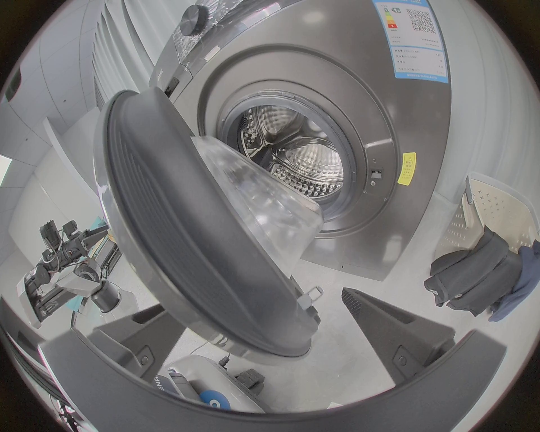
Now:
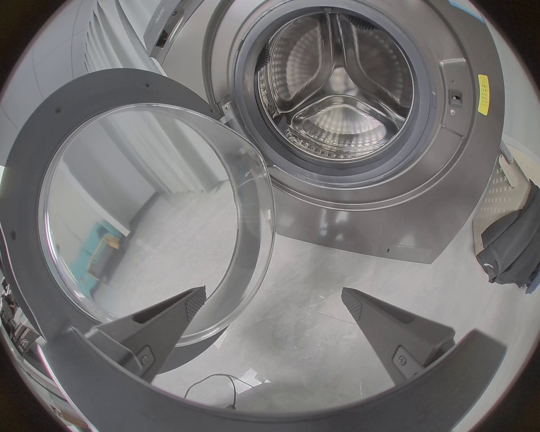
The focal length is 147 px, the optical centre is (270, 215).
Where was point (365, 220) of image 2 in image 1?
[319, 243]
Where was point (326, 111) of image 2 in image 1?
[305, 147]
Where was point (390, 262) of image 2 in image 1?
[348, 275]
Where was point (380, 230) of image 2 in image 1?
[332, 252]
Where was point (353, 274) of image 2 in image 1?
[317, 281]
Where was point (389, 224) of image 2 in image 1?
[336, 248]
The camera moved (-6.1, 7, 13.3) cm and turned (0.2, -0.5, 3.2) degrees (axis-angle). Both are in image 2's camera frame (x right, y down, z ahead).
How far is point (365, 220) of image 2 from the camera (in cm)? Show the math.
Same point in image 1: (319, 243)
Lens distortion: too large to triangulate
Depth by eye ≈ 30.9 cm
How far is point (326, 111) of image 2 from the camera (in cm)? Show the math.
Same point in image 1: (305, 147)
Lens distortion: too large to triangulate
Depth by eye ≈ 40.3 cm
